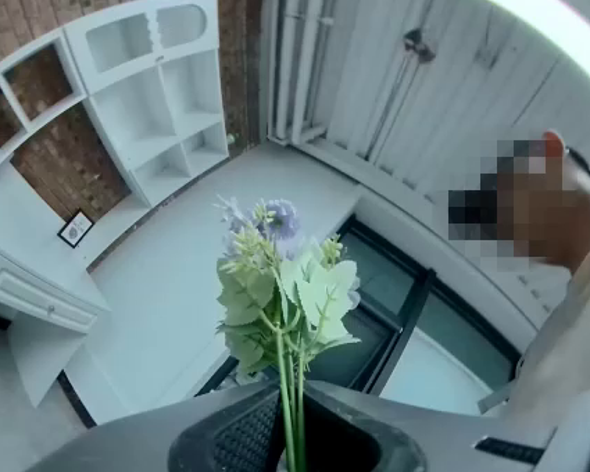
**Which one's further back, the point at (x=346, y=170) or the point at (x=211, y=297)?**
the point at (x=346, y=170)

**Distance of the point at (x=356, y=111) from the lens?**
5.7 feet

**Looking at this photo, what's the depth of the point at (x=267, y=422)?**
0.2 feet

